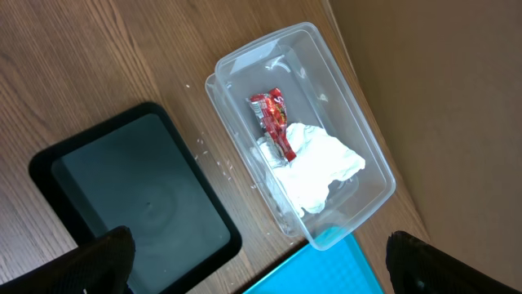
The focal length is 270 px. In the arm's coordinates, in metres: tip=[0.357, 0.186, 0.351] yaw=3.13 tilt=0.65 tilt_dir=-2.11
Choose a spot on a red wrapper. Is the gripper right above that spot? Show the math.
Red wrapper: at (267, 103)
Where the gripper would land: (181, 188)
Offset right in the image ≈ 0.136 m
Offset up in the image ≈ 0.147 m
Image right, in the arm's axes = (cos(yaw), sin(yaw)) = (cos(3.13), sin(3.13)) = (-1.000, 0.012)
Image up, in the arm's axes = (-sin(yaw), cos(yaw)) = (-0.012, -1.000)
Move = offset right * image right + offset up * image up = 0.136 * (-1.000, 0.012) + 0.147 * (-0.012, -1.000) = (-0.138, -0.145) m
Goal = tip + move = (0.357, 0.186) + (-0.138, -0.145) = (0.219, 0.041) m
Length of the move = sqrt((-0.138)^2 + (-0.145)^2) = 0.200 m
Lined up (within 0.02 m)? 0.200 >= 0.02, so no
